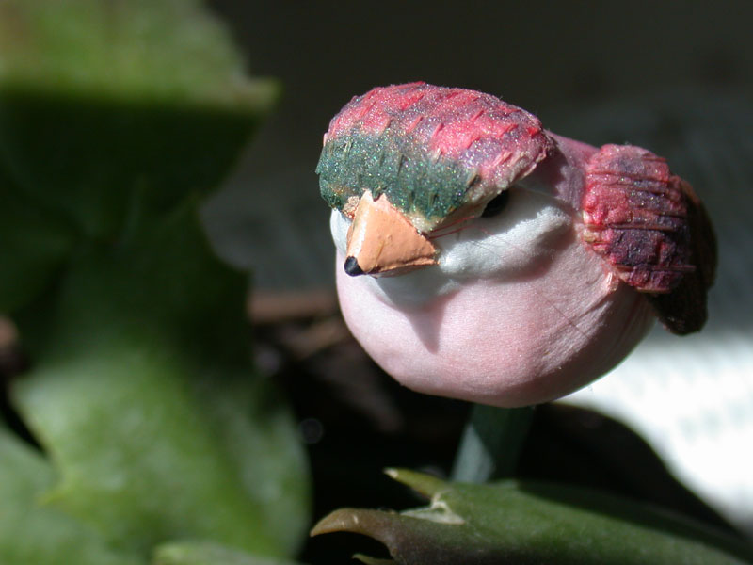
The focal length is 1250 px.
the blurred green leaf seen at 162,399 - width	0.9 inches
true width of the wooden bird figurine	1.2 inches
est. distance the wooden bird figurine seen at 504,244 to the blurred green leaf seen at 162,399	2.0 inches
